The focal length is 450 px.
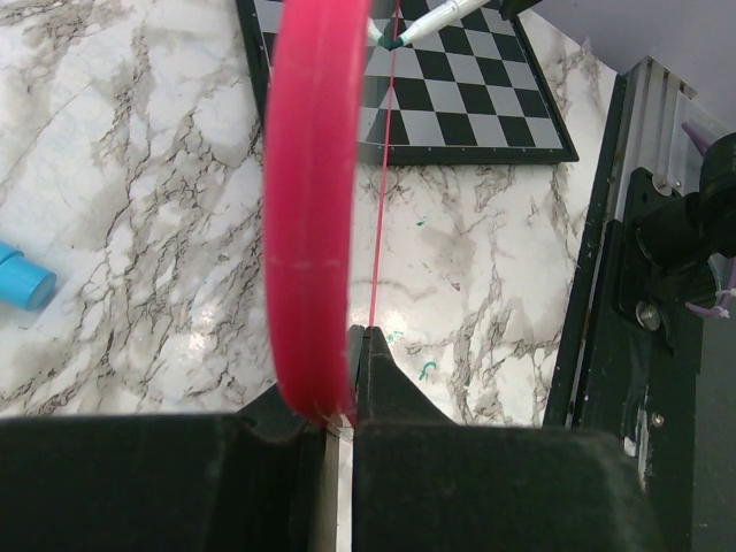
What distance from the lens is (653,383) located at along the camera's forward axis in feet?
1.355

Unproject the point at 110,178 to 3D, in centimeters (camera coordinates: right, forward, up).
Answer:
(-17.4, 29.9, 6.9)

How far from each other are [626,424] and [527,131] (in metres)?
0.286

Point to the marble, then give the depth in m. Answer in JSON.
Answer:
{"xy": [428, 369], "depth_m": 0.337}

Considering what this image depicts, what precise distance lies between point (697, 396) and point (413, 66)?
0.413 m

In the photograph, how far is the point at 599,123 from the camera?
20.93 inches

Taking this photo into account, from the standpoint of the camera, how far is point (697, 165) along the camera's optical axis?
0.570 metres

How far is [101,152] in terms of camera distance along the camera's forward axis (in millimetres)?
303

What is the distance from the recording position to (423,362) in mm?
337

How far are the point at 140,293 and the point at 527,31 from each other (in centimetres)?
52.4

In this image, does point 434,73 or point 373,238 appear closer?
point 373,238

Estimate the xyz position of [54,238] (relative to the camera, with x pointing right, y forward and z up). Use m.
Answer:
(-0.195, 0.274, 0.026)

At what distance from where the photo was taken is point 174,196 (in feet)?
1.020

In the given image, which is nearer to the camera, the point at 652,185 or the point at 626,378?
the point at 626,378

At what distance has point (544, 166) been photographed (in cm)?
46.7

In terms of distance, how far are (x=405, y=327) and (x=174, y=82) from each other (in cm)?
25.7

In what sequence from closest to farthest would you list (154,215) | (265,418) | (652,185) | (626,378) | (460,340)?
(265,418), (154,215), (460,340), (626,378), (652,185)

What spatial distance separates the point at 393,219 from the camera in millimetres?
373
